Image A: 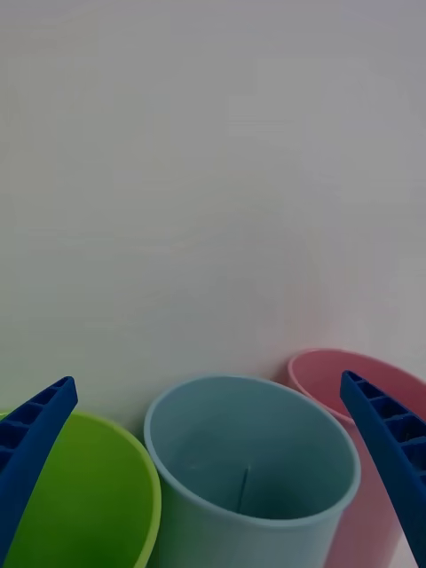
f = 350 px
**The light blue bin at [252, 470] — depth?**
14.1 inches

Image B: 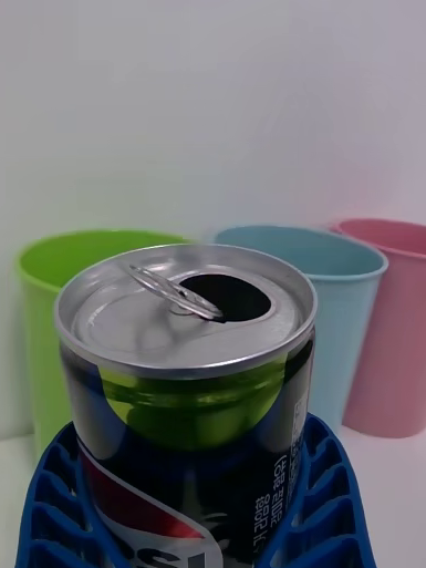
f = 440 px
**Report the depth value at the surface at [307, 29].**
17.6 inches

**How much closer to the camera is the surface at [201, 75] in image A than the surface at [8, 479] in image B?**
4.9 inches

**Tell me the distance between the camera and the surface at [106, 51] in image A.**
9.3 inches

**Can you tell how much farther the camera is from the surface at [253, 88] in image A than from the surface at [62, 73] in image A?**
3.1 inches

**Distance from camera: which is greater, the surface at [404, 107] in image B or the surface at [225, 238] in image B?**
the surface at [404, 107] in image B

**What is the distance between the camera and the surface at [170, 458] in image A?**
12.9 inches

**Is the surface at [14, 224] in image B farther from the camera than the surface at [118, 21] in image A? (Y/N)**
Y

